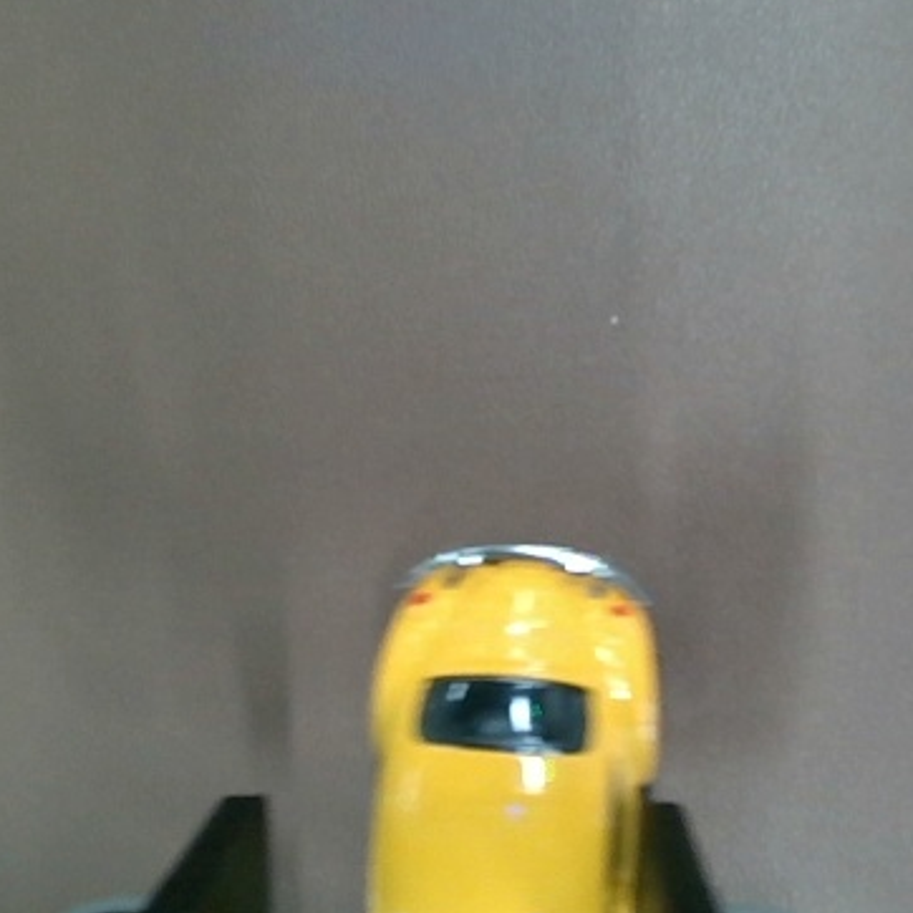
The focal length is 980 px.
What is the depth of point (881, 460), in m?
0.169
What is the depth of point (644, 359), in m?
0.172
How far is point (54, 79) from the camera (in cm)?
18.0
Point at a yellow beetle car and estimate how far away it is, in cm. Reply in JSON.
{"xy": [518, 684], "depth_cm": 14.4}
